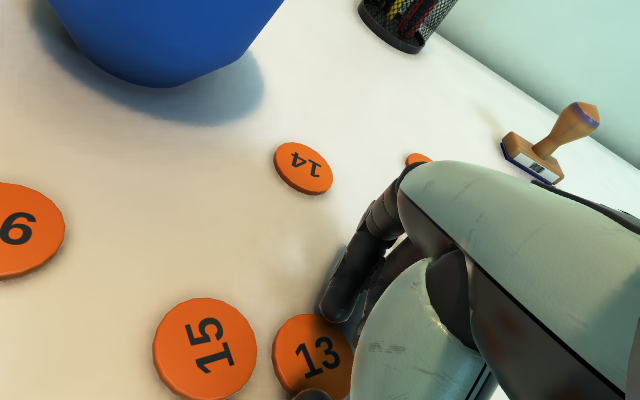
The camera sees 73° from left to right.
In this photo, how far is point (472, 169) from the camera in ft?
0.363

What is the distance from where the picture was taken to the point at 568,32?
21.36 inches

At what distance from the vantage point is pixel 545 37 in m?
0.549

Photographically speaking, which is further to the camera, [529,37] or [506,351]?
[529,37]

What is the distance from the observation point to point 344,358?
171 mm

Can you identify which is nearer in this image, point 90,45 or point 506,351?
point 506,351

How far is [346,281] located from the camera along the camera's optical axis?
180mm

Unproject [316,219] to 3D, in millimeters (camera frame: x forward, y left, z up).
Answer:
(220, 2, -10)

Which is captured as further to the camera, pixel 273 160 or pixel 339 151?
pixel 339 151

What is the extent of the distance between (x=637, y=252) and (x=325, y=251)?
0.500 ft

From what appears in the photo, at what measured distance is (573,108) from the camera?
0.373 meters

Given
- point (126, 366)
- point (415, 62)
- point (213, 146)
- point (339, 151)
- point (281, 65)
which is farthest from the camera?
point (415, 62)

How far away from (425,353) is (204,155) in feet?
0.502

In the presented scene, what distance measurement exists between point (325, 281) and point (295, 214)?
0.037m

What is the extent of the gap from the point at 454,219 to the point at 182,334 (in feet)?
0.325

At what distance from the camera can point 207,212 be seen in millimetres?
187

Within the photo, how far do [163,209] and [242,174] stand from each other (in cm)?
4.7

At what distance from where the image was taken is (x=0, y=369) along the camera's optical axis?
0.117 meters

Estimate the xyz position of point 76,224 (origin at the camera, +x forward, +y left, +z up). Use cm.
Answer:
(15.4, 8.6, -0.9)

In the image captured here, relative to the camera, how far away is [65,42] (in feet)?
0.679

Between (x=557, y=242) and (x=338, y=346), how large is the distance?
0.120 metres

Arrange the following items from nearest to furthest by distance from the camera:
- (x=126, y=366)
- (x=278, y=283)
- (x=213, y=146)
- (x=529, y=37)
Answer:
(x=126, y=366) < (x=278, y=283) < (x=213, y=146) < (x=529, y=37)

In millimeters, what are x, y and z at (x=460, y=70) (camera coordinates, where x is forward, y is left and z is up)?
(507, -164, 151)
